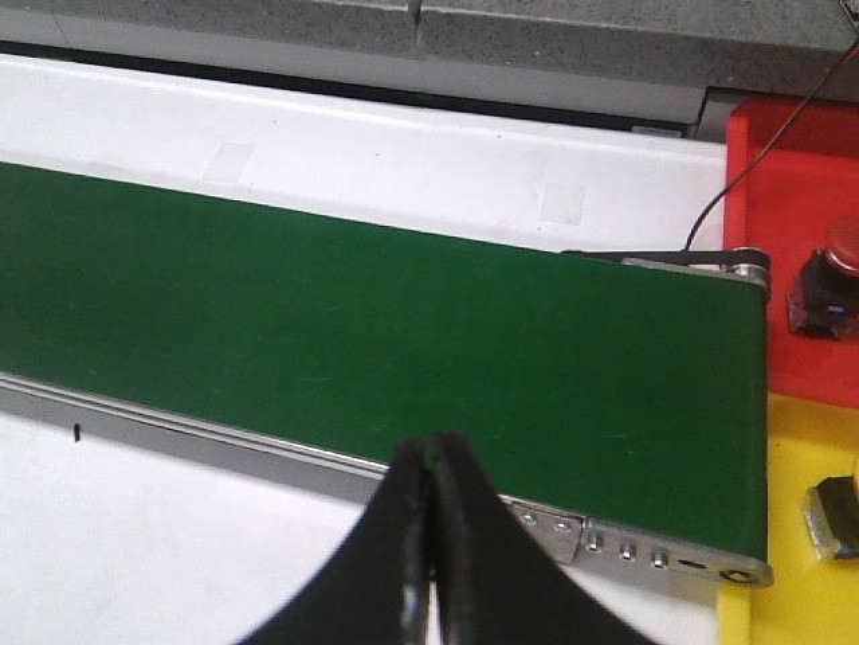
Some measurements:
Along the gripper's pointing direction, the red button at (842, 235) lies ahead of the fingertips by 26.3 centimetres.
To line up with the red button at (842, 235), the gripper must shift right.
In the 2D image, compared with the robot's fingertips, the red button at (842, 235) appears higher.
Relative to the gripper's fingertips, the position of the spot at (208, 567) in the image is lower.
